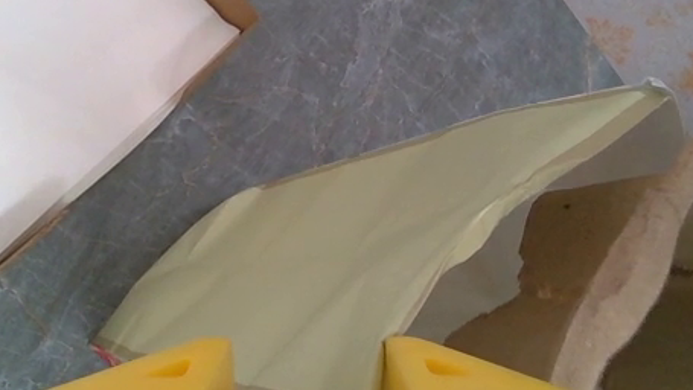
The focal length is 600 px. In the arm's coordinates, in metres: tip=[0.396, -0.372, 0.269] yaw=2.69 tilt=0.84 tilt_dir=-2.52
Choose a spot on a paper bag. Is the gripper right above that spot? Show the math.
Paper bag: pixel (309, 322)
Going straight down, the gripper lands at: (84, 324)
Offset right in the picture ≈ 0.021 m
Offset up in the picture ≈ 0.006 m
Picture right, in the arm's axes = (cos(yaw), sin(yaw)) = (cos(2.69), sin(2.69)) = (-0.900, 0.436)
Picture up, in the arm's axes = (-sin(yaw), cos(yaw)) = (-0.436, -0.900)
Move = offset right * picture right + offset up * picture up = 0.021 * (-0.900, 0.436) + 0.006 * (-0.436, -0.900) = (-0.022, 0.004) m
New position = tip + move = (0.396, -0.372) + (-0.022, 0.004) = (0.374, -0.368) m
Length of the move = sqrt((-0.022)^2 + 0.004^2) = 0.022 m
Lined up (within 0.02 m)? 0.022 >= 0.02, so no
